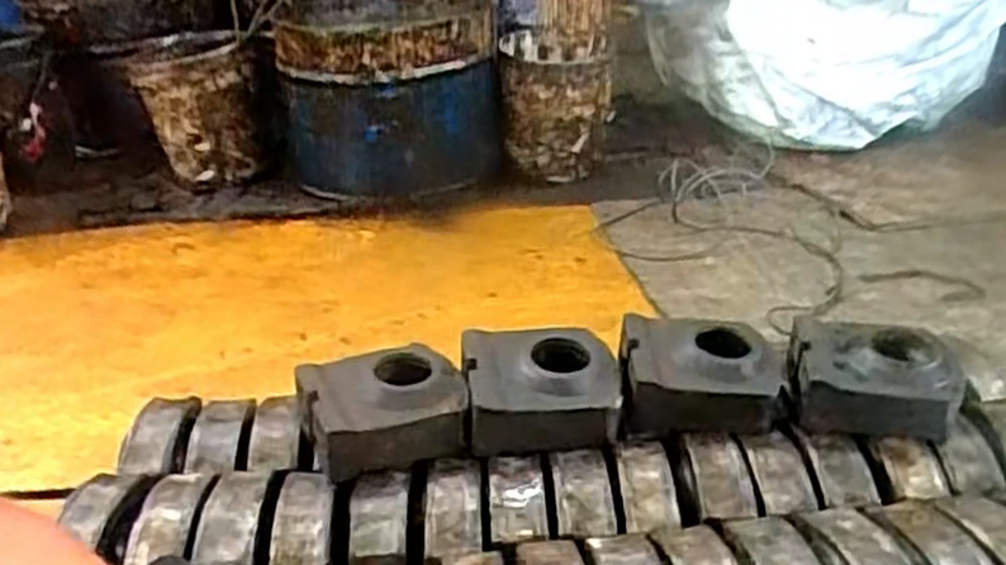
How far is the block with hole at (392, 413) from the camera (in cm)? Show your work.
Opposite edges: (302, 425), (469, 394)
Physical size ≈ 20.3 cm
Size in the image = sqrt((469 - 302)^2 + (425 - 394)^2) = 170 px
Focal length ≈ 890 px
Distance from the camera = focal length * physical size / size in the image = 890 * 20.3 / 170 = 106.3 cm
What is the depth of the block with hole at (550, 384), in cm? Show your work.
Opposite edges: (468, 390), (620, 390)
Physical size ≈ 18.7 cm
Size in the image = 620 - 468 = 152 px
Distance from the camera = focal length * physical size / size in the image = 890 * 18.7 / 152 = 109.5 cm
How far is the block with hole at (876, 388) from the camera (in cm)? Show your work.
Opposite edges: (789, 373), (966, 388)
Physical size ≈ 21.8 cm
Size in the image = sqrt((966 - 789)^2 + (388 - 373)^2) = 178 px
Distance from the camera = focal length * physical size / size in the image = 890 * 21.8 / 178 = 109.0 cm
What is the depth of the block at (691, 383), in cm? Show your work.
Opposite edges: (622, 375), (783, 376)
Physical size ≈ 19.8 cm
Size in the image = sqrt((783 - 622)^2 + (376 - 375)^2) = 161 px
Distance from the camera = focal length * physical size / size in the image = 890 * 19.8 / 161 = 109.5 cm
